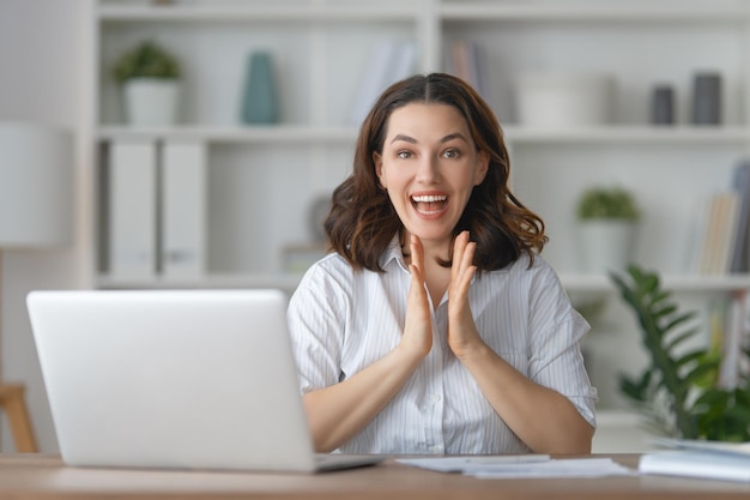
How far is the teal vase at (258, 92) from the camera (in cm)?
405.1
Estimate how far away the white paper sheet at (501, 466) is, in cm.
142.4
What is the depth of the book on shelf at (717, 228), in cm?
408.6
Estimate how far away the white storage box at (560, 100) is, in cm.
405.5
